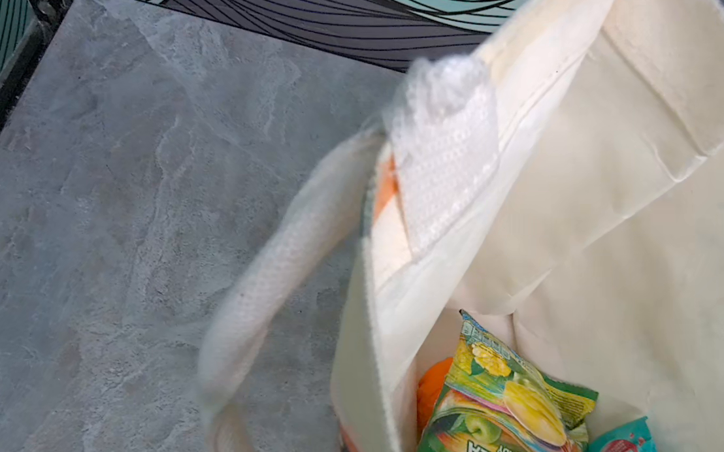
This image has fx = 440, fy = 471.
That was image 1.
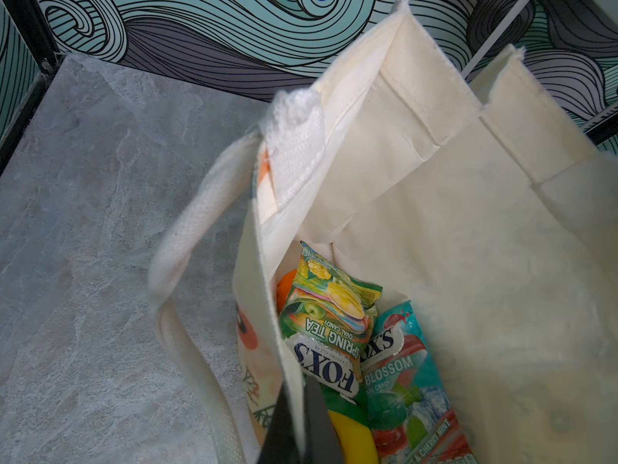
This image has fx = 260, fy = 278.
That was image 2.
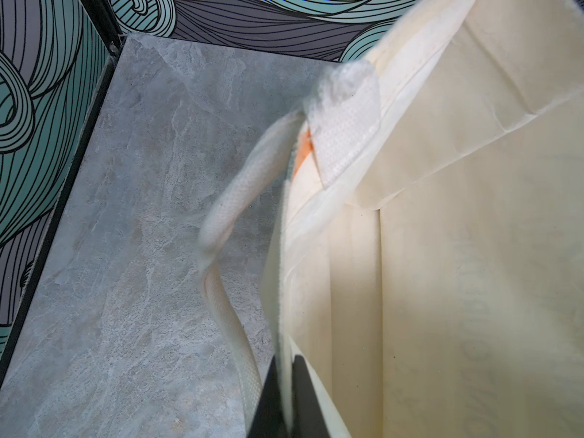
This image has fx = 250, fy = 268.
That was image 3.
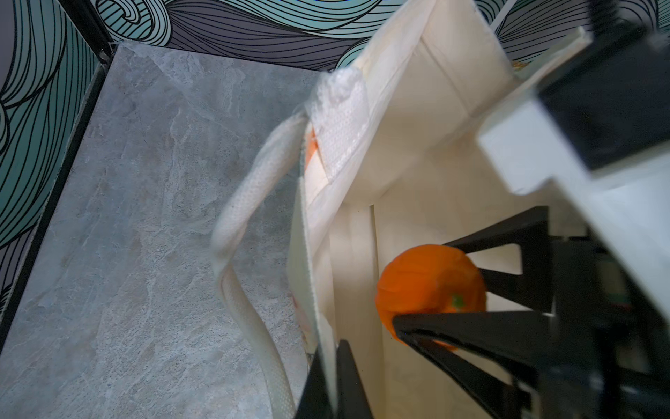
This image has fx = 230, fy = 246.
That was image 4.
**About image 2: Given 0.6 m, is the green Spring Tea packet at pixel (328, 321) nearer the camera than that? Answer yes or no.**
Yes

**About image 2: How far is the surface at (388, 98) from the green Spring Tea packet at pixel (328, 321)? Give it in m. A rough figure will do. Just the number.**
0.20

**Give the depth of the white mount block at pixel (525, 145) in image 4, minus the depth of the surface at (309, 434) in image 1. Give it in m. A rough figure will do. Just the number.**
-0.24

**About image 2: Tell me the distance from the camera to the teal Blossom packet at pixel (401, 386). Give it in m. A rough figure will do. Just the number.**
0.27

